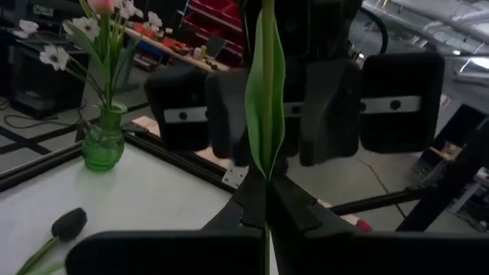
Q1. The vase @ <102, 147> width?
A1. roughly 2.6 inches

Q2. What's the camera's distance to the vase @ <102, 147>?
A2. roughly 18.2 inches

